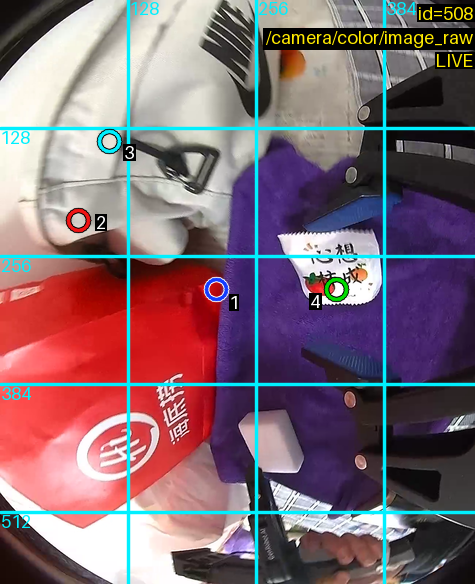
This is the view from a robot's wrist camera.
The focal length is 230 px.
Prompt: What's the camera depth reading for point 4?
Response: approx. 5.9in

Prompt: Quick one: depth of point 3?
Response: approx. 3.3in

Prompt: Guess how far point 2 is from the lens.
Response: approx. 3.9in

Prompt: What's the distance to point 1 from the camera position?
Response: approx. 7.5in

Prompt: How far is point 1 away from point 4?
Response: approx. 3.9in

